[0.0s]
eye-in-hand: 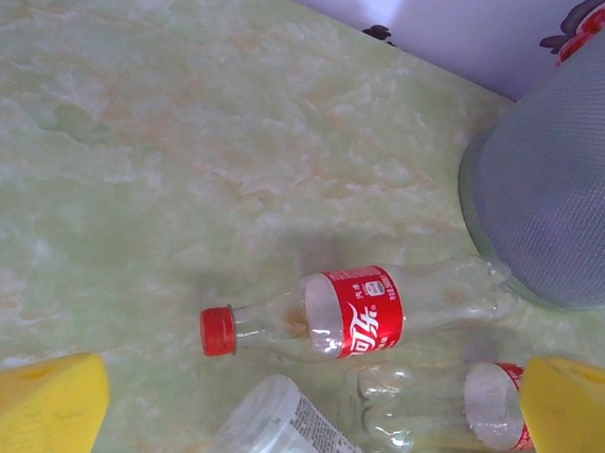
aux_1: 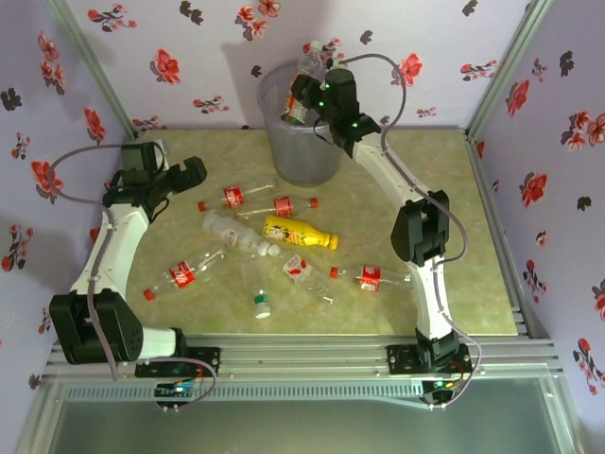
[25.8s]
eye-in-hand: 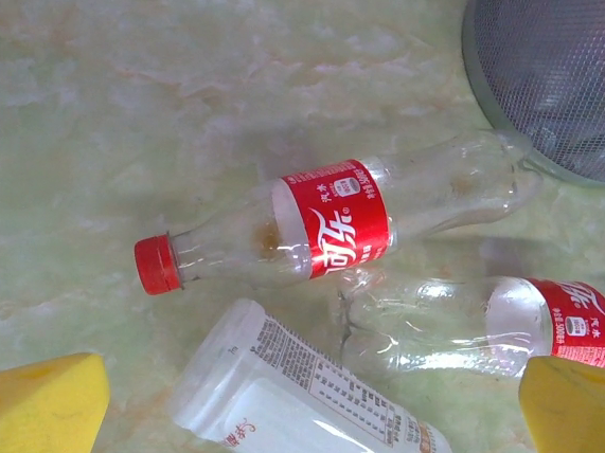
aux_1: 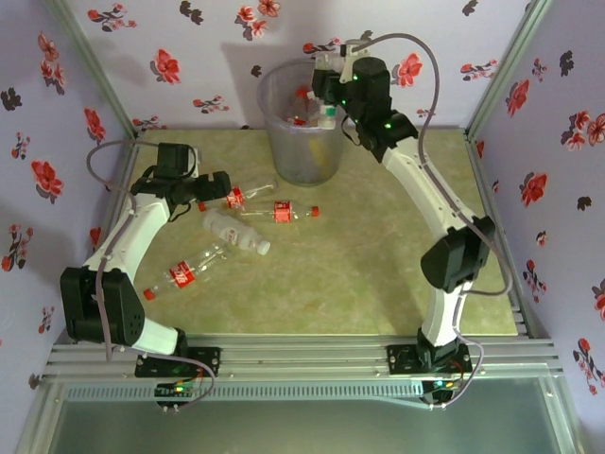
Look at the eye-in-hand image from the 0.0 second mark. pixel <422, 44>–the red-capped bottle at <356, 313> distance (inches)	13.4
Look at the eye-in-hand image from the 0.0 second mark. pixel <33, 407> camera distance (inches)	2.8
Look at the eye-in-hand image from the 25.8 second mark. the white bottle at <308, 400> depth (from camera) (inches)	7.6
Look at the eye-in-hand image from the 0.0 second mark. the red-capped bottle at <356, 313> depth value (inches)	10.6
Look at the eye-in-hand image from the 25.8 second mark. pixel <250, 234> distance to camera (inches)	8.5
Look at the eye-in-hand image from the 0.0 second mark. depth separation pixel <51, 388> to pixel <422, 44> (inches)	15.2
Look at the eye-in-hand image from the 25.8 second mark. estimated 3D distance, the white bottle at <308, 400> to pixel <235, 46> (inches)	9.0
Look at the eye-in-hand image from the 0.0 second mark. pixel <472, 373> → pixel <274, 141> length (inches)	9.5
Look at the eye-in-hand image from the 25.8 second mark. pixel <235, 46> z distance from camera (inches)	11.2
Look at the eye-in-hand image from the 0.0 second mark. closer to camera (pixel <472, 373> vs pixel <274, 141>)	pixel <472, 373>
